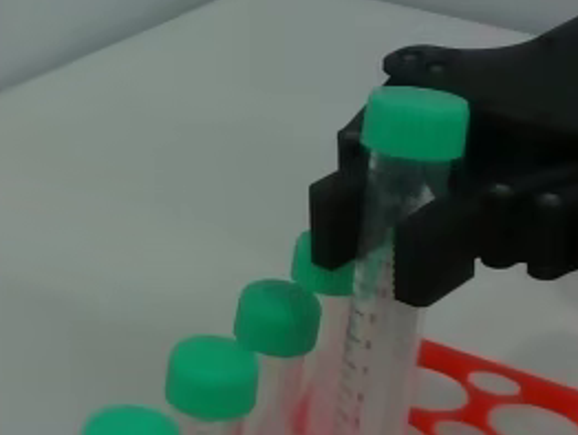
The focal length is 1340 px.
Relative to the camera, pixel (x=241, y=107) sits at a depth of 80.6 cm.
Relative to the camera, pixel (x=245, y=1) sits at a depth of 101.6 cm.
Relative to the camera, pixel (x=332, y=96) sits at a depth of 84.4 cm.
Relative to the camera, pixel (x=486, y=314) sits at a depth of 60.6 cm.
Relative to the camera, pixel (x=338, y=347) sits at a depth of 36.9 cm.
